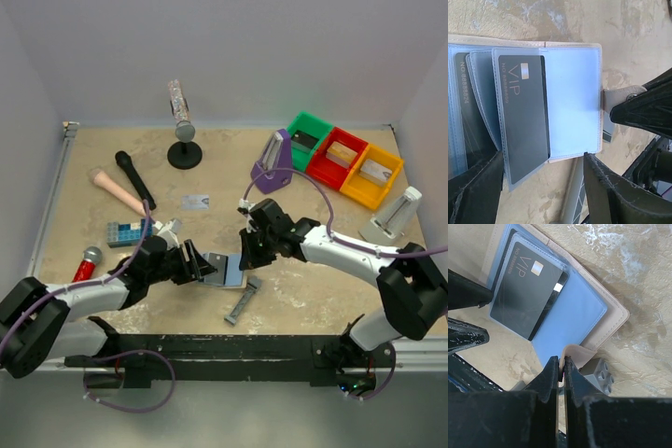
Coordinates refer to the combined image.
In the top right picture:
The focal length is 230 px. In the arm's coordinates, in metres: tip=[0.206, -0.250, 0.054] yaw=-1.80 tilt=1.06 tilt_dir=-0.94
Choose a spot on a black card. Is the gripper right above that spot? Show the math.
Black card: at (525, 111)
Spot straight below the gripper: (522, 152)
Error right in the image ≈ 0.003 m
Error up in the image ≈ 0.028 m
Image right, in the arm's axes = (cos(yaw), sin(yaw)) = (cos(-1.80), sin(-1.80)) = (-0.227, -0.974)
Image up, in the arm's axes = (-sin(yaw), cos(yaw)) = (0.974, -0.227)
Move = error right × image right + error up × image up = 0.003 × (-0.227, -0.974) + 0.028 × (0.974, -0.227) = (0.027, -0.009) m
New position = tip + move = (0.206, -0.250) + (0.027, -0.009) = (0.233, -0.259) m
Length of the move = √(0.027² + (-0.009)²) = 0.028 m
Lined up (within 0.02 m)? 0.028 ≥ 0.02, so no
